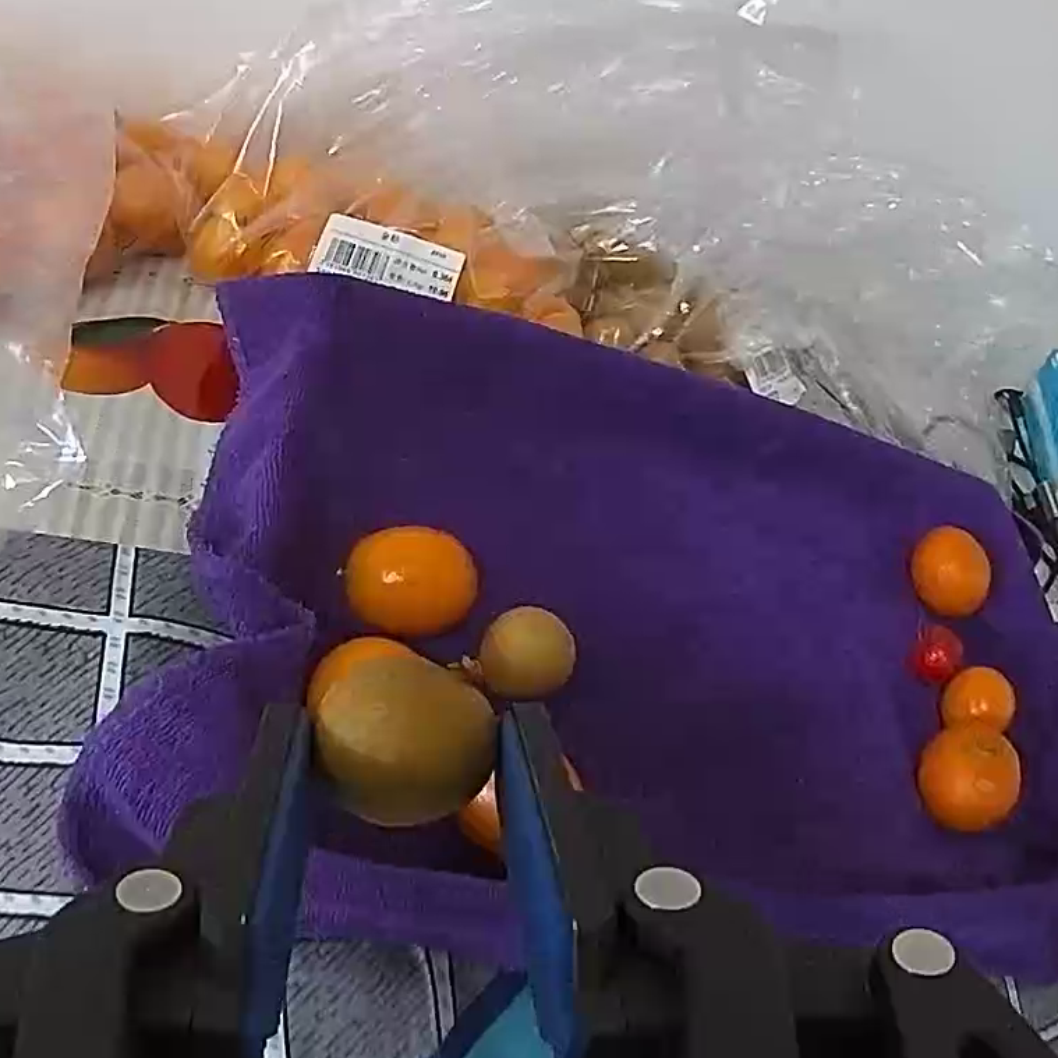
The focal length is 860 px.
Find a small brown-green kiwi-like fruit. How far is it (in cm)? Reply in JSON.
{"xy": [404, 739], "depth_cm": 11.0}
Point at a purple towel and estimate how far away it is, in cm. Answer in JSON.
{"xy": [714, 538], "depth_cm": 30.9}
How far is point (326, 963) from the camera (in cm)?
18.3
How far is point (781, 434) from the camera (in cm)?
32.3
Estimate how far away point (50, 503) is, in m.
0.244
